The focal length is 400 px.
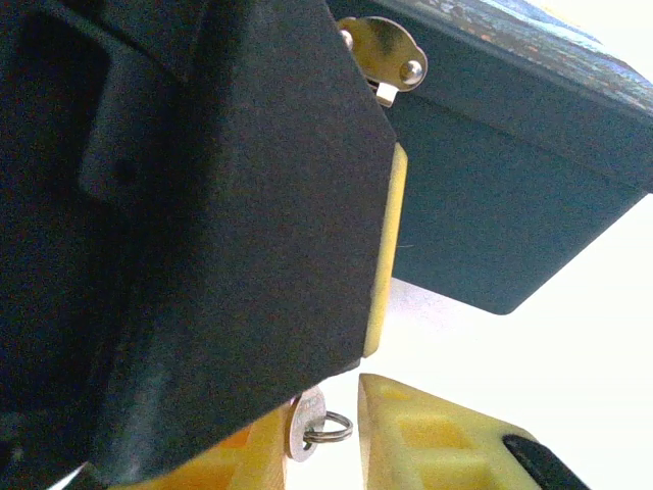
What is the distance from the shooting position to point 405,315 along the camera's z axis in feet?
0.67

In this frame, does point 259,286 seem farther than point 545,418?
No

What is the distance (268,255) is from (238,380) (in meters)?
0.01

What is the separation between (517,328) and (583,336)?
1.64 inches

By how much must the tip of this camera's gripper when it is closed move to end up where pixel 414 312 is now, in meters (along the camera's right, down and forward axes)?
(0.045, 0.001, 0.113)

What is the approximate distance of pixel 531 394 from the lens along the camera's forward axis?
0.693ft

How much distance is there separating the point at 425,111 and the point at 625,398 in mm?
206

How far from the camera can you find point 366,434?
3.16 inches

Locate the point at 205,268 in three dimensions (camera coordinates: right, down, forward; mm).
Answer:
(-12, 2, 41)

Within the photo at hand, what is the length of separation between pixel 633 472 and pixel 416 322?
14.5 centimetres

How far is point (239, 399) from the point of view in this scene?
0.04 m

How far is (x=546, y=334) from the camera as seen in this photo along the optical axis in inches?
8.62

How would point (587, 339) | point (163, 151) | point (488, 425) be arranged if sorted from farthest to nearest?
point (587, 339)
point (488, 425)
point (163, 151)

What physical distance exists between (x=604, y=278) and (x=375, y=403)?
222 millimetres

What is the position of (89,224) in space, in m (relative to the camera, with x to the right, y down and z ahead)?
(-0.023, -0.002, 0.039)

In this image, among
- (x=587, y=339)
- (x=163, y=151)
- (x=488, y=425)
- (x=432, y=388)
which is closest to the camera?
(x=163, y=151)

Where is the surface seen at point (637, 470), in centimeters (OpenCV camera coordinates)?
(16.9, 12.2, 21.5)

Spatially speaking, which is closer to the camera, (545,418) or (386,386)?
(386,386)

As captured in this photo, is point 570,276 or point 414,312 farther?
point 570,276

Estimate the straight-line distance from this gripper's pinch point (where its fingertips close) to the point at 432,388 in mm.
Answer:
126

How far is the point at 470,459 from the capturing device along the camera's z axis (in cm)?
5.9

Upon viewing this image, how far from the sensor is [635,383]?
225mm

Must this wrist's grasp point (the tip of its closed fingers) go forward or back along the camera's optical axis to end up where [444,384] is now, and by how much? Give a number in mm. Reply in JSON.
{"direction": "forward", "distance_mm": 109}

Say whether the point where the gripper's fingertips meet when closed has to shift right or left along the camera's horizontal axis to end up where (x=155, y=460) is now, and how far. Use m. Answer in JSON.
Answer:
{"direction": "left", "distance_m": 0.017}

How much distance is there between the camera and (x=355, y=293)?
0.06 metres

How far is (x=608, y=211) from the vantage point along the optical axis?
0.477ft
